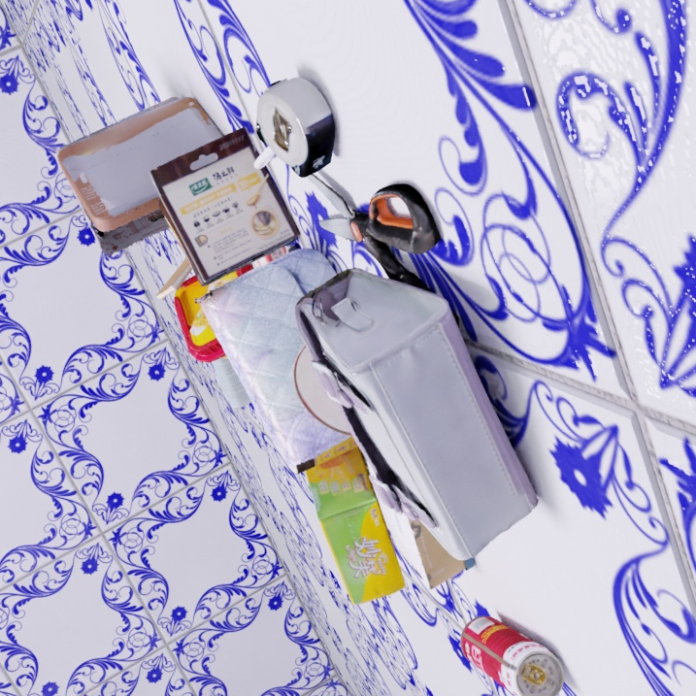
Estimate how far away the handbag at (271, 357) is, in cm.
87.8
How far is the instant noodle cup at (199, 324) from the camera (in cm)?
113.0
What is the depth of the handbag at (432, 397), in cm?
68.3
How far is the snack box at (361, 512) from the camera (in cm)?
107.3
